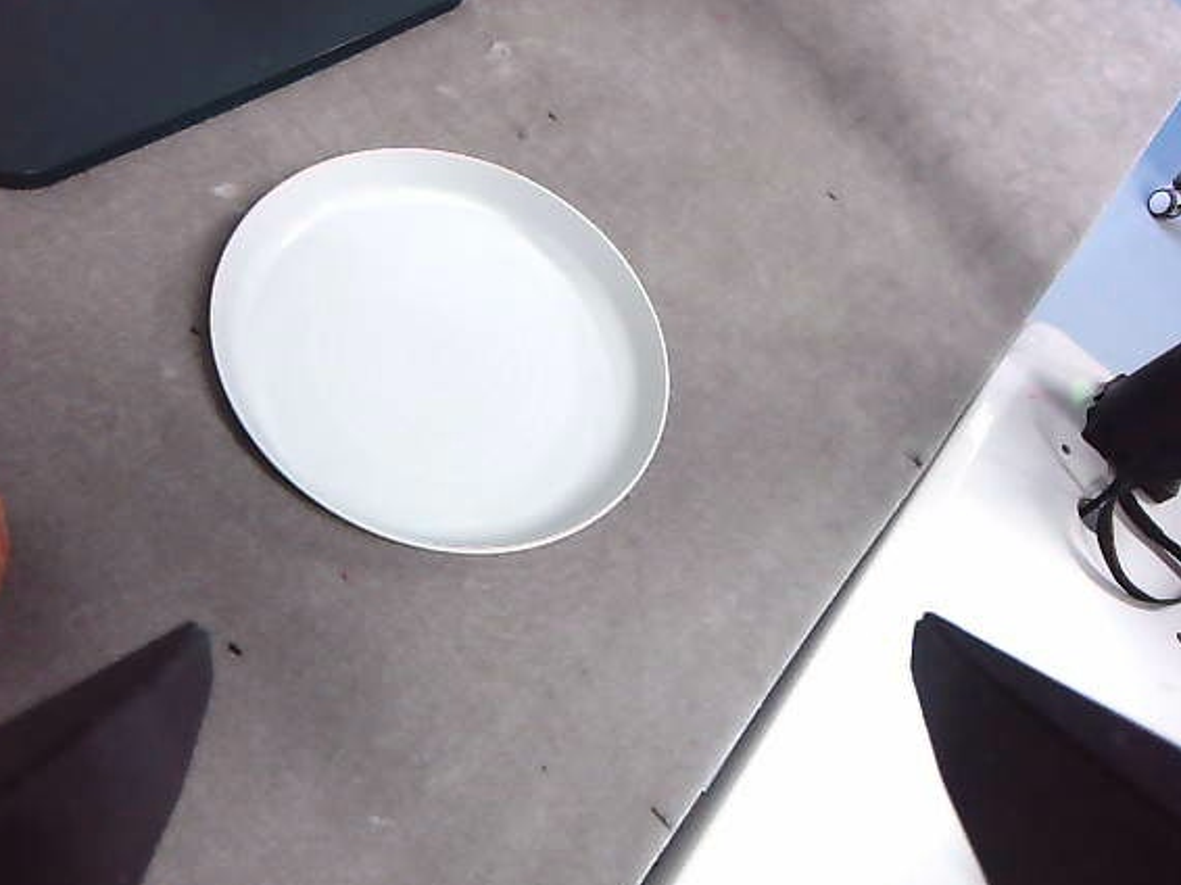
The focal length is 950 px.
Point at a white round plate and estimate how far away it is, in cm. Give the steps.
Pixel: (439, 347)
Edges: (227, 244), (651, 456)
Size in the image = √((651 - 227)² + (456 - 244)²) = 474 px
Actual size ≈ 18.8 cm
Depth = focal length · actual size / size in the image = 950 · 18.8 / 474 = 37.7 cm
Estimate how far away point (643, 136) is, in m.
0.504
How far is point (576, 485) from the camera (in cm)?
38.5
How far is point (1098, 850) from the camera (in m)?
0.085
